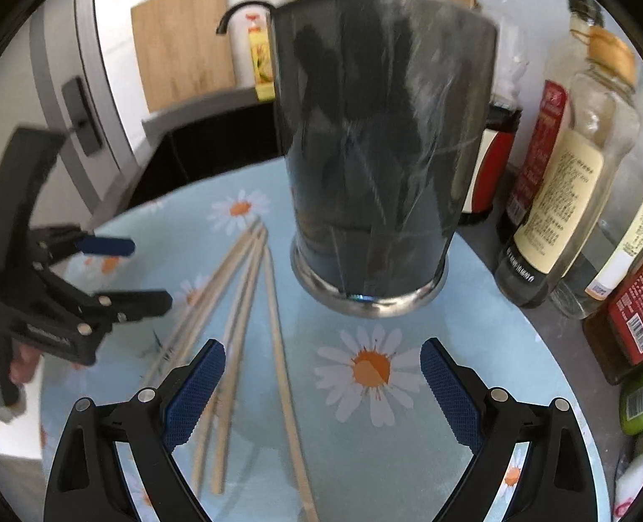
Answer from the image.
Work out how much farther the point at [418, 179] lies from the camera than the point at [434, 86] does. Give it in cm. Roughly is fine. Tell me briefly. Around 3cm deeper.
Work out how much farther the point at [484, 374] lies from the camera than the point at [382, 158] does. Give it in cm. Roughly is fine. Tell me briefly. Around 3cm deeper.
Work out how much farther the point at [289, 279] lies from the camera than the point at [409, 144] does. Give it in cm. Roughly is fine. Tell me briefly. Around 10cm deeper.
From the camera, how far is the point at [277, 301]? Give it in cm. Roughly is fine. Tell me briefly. Around 17cm.
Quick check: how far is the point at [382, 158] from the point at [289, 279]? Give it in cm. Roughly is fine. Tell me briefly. Roughly 11cm in a straight line.
